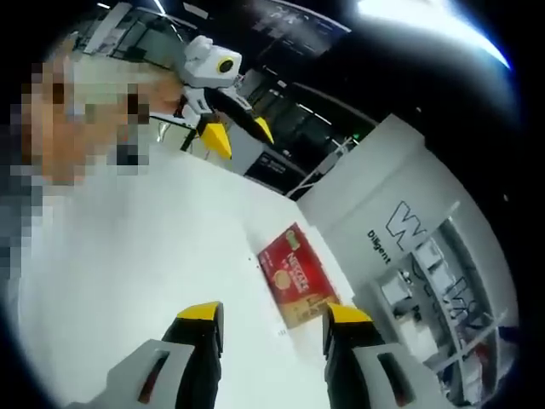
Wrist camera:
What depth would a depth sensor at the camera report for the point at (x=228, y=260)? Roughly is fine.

45 cm.

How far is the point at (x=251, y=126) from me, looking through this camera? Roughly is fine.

24 cm.

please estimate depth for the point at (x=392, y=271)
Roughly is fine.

169 cm.

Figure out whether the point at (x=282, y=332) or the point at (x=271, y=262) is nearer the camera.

The point at (x=282, y=332).

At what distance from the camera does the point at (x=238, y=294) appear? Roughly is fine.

39 cm.

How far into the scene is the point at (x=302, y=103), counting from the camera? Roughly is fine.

377 cm.

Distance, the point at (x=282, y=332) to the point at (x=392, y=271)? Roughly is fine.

190 cm.

